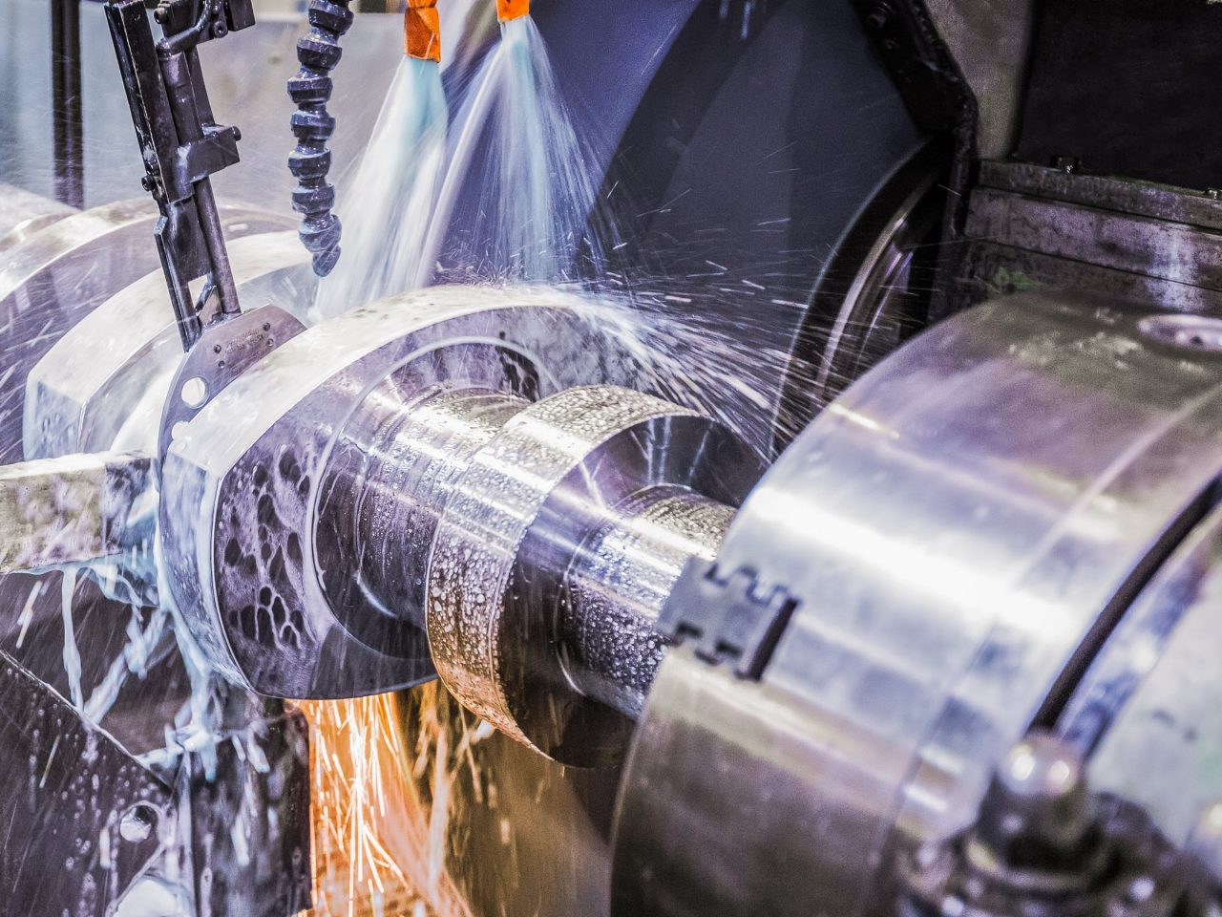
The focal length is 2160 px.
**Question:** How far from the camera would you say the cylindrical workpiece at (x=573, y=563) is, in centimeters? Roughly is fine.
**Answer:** 107

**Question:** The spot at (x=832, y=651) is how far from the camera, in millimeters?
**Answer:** 827

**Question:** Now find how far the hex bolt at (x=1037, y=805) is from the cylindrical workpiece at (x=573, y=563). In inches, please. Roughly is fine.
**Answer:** 16

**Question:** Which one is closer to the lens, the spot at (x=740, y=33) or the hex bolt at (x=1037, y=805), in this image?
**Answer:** hex bolt at (x=1037, y=805)

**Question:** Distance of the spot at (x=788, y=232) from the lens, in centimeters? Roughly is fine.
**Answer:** 158

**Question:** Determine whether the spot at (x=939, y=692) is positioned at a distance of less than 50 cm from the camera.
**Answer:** No.

